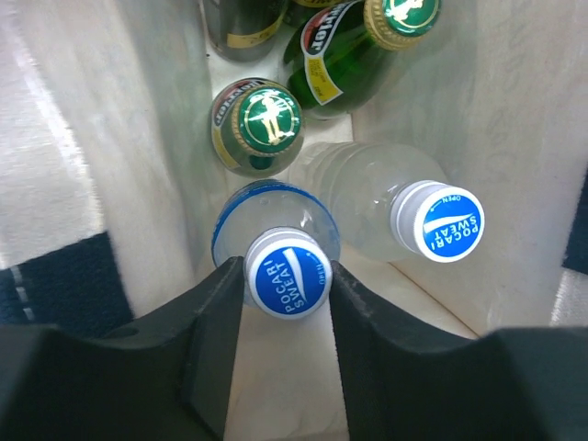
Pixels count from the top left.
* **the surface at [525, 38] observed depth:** 144 millimeters
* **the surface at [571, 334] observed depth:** 33 millimeters
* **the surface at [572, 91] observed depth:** 125 millimeters
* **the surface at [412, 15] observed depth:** 137 millimeters
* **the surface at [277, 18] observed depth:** 228 millimeters
